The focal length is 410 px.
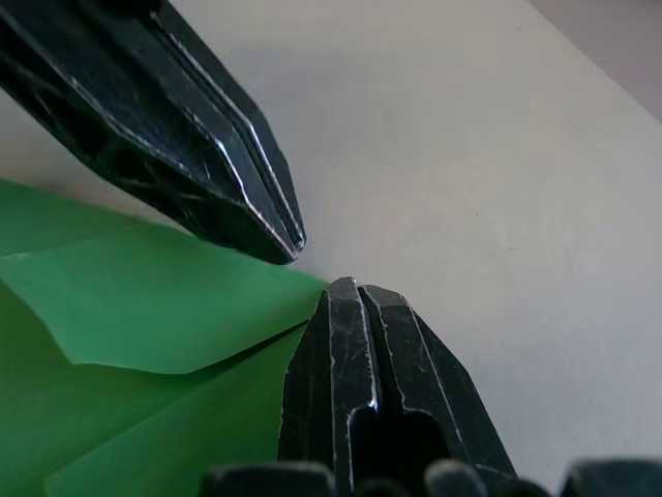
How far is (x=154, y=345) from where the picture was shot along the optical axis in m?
0.086

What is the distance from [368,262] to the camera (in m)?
0.111

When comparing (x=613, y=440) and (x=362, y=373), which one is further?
(x=613, y=440)

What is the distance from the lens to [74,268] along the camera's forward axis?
0.087 metres

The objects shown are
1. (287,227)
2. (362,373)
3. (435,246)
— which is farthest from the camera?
(435,246)

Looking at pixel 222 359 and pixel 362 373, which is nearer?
pixel 362 373

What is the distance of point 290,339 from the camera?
9.7 cm

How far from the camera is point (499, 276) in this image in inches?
4.45

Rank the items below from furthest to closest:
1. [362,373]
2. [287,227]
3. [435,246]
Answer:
1. [435,246]
2. [287,227]
3. [362,373]

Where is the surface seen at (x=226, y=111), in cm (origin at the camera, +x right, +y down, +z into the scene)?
(-2.1, -2.6, 7.9)

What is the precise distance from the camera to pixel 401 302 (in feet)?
0.265

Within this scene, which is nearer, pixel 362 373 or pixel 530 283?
pixel 362 373

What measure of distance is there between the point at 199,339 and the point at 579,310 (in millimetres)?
100

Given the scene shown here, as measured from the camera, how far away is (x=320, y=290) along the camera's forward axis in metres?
0.104

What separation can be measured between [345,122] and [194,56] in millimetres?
64

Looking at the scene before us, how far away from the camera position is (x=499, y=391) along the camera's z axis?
94mm

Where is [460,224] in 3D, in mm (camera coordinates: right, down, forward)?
(39, -6, 121)

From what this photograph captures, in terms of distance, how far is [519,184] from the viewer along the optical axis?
131mm

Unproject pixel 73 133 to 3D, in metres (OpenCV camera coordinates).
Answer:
(-0.050, -0.022, 0.078)

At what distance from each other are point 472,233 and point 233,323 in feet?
0.239

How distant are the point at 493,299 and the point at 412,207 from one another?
0.115ft

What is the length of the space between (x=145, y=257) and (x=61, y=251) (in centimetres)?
1.7

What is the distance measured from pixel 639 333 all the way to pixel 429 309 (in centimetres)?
5.8
